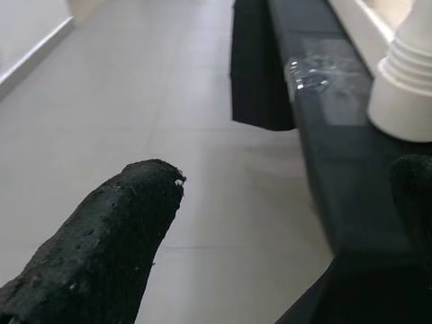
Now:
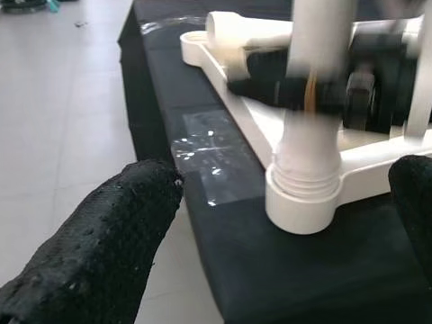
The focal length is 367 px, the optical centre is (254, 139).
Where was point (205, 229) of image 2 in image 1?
[317, 143]
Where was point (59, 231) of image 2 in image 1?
on the gripper
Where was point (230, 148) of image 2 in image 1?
[353, 75]
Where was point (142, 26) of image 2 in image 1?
out of view
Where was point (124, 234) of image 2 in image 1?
on the gripper
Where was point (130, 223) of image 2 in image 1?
on the gripper
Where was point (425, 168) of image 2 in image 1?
on the gripper
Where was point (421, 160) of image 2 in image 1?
on the gripper
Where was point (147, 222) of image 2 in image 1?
on the gripper
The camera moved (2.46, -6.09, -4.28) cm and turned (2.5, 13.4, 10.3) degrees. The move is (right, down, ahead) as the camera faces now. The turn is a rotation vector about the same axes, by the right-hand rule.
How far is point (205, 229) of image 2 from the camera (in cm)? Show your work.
Match in image 1: (317, 143)
Lens distortion: small
Corrected for the turn = (317, 143) rotated by (-2.5, -13.4, -10.3) degrees = (232, 155)
Parallax in y = 155 - 229 = -74 px
Pixels from centre = 155 - 139 = 16 px
Depth = (focal length * move down - pixels from centre * move ahead) / parallax = (367 * (-6.09) - 16 * (-4.28)) / (-74) = (-2235.03 - (-68.48)) / (-74) = -2166.55 / (-74) = 29.3 cm
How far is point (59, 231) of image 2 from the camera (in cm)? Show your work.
Match in image 1: it moves with the camera, so can't triangulate
Depth ~ 6.8 cm
